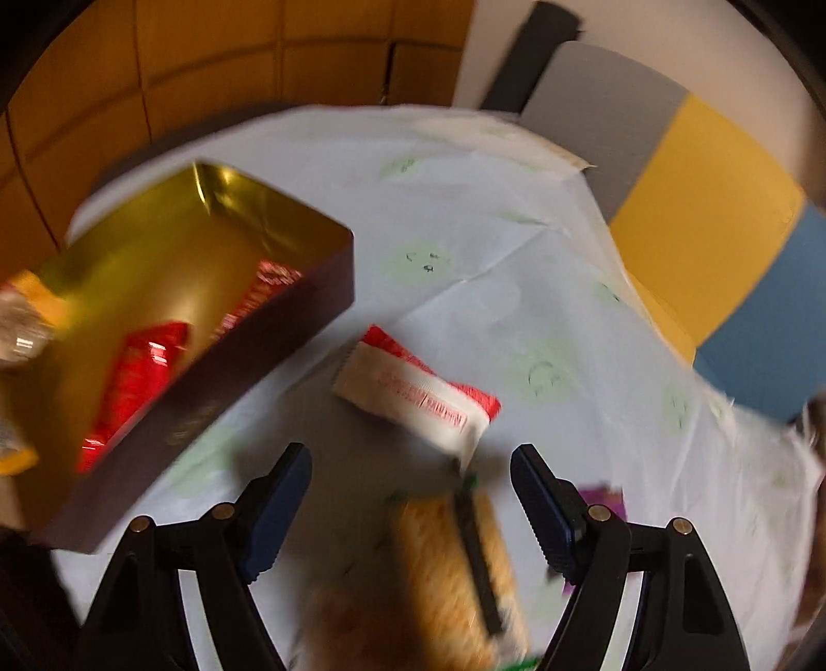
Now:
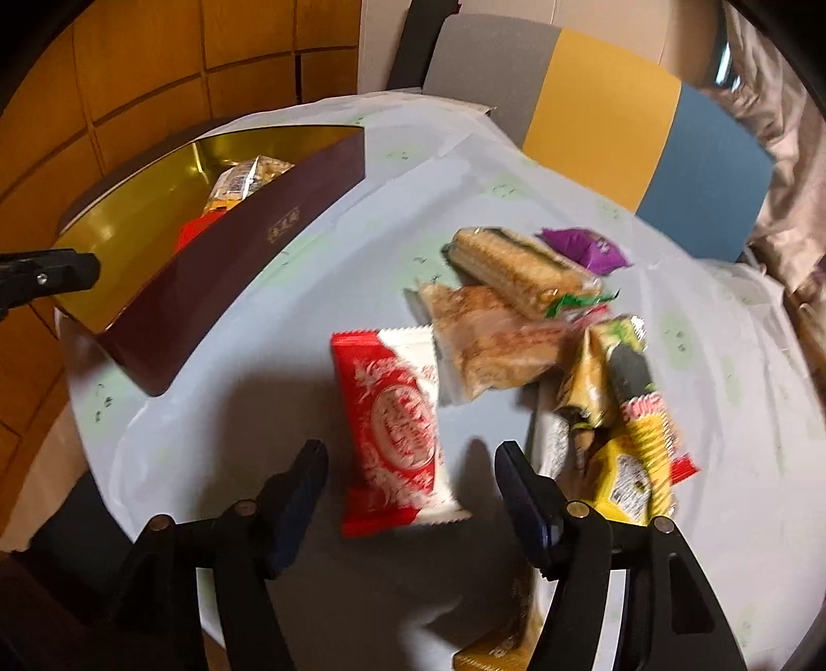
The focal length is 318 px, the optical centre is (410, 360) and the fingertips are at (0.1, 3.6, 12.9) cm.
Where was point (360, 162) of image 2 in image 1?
[346, 286]
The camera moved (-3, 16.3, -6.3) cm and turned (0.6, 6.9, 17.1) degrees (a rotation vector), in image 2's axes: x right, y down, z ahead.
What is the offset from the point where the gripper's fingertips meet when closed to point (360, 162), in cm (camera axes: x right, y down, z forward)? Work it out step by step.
In image 1: (346, 286)
Lens distortion: too large to triangulate
Depth by eye ≈ 25.0 cm
Right of the camera ≈ -4.6 cm
Down from the camera ≈ -18.4 cm
Offset = (right, down, depth) − fingertips = (-4.6, -18.4, 25.0) − (0.1, 3.6, 12.9) = (-4.7, -22.0, 12.1) cm
Between the fingers? no
